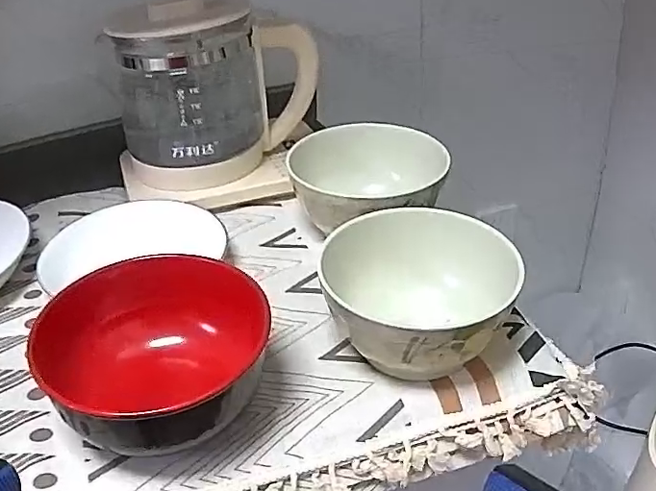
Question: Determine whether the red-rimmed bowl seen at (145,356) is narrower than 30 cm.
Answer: Yep

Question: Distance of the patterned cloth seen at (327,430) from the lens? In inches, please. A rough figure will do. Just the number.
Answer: 19

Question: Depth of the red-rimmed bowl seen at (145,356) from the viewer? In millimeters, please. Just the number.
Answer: 526

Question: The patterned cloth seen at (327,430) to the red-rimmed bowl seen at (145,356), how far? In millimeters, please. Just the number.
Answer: 145

